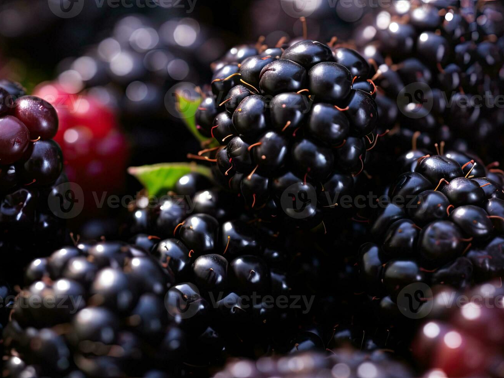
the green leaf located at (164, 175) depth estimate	10.2 cm.
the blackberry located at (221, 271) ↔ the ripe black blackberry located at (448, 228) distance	2.6 cm.
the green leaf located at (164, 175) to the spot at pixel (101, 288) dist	3.4 cm.
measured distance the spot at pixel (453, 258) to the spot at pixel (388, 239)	0.7 cm.
